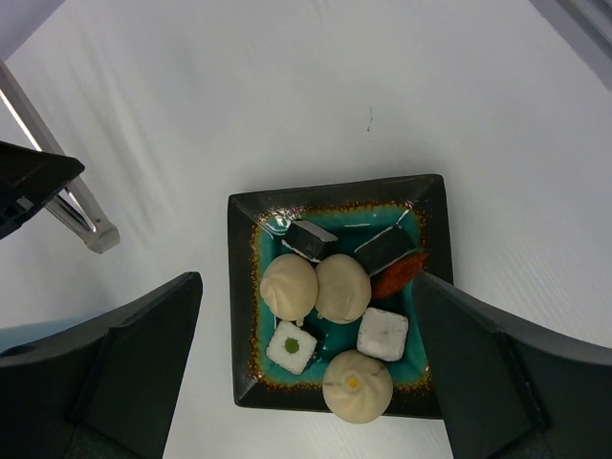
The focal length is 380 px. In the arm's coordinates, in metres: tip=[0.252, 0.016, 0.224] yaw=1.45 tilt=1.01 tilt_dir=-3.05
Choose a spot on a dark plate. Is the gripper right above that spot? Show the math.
Dark plate: pixel (356, 210)
Where the gripper would land: (377, 277)
Gap right in the image ≈ -0.020 m
Gap up in the image ≈ 0.061 m
Image right, in the arm's axes = (cos(yaw), sin(yaw)) = (cos(1.45), sin(1.45)) = (0.121, 0.993)
Image up, in the arm's axes = (-sin(yaw), cos(yaw)) = (-0.993, 0.121)
Move = gap right × image right + gap up × image up = -0.020 × (0.121, 0.993) + 0.061 × (-0.993, 0.121) = (-0.063, -0.012) m
New position = tip + move = (0.252, 0.016) + (-0.063, -0.012) = (0.189, 0.004) m
Distance to move = √((-0.063)² + (-0.012)²) = 0.064 m
Lined up (within 0.02 m)? 0.064 ≥ 0.02, so no
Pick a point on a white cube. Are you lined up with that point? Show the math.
White cube: pixel (383, 330)
Where the gripper would land: (377, 277)
Gap right in the image ≈ 0.004 m
Gap up in the image ≈ -0.044 m
Image right, in the arm's axes = (cos(yaw), sin(yaw)) = (cos(1.45), sin(1.45)) = (0.121, 0.993)
Image up, in the arm's axes = (-sin(yaw), cos(yaw)) = (-0.993, 0.121)
Move = gap right × image right + gap up × image up = 0.004 × (0.121, 0.993) + (-0.044) × (-0.993, 0.121) = (0.044, -0.001) m
New position = tip + move = (0.252, 0.016) + (0.044, -0.001) = (0.296, 0.015) m
Distance to move = √(0.044² + (-0.001)²) = 0.044 m
Lined up (within 0.02 m)? 0.044 ≥ 0.02, so no
